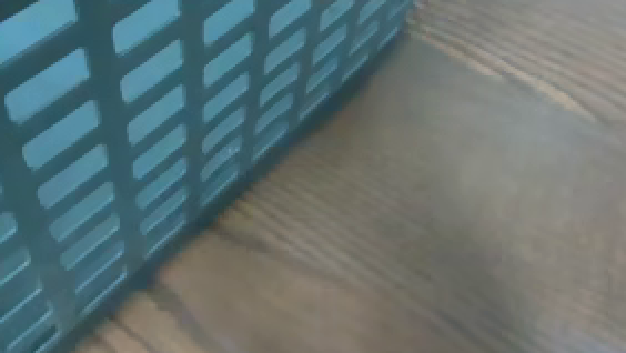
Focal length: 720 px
Depth reading at the spot at pixel (596, 140)? In cm, please.
Answer: 43.1 centimeters
Quick one: depth of the spot at pixel (560, 132)? In cm, please.
Answer: 43.3 centimeters
Which is closer: the spot at pixel (374, 198), the spot at pixel (183, 198)?
Answer: The spot at pixel (183, 198)
How much is the distance from the spot at pixel (596, 140) to the spot at pixel (596, 185)? In cm, please.
Answer: 3.4 centimeters
What's the camera depth reading for the spot at pixel (394, 76)? In cm, please.
Answer: 45.2 centimeters
Can you tell how far the spot at pixel (596, 185) is from the camera? In cm, please.
Answer: 41.2 centimeters
How far off is the spot at pixel (580, 331) from whoever took this picture? In cm, please.
Answer: 36.1 centimeters
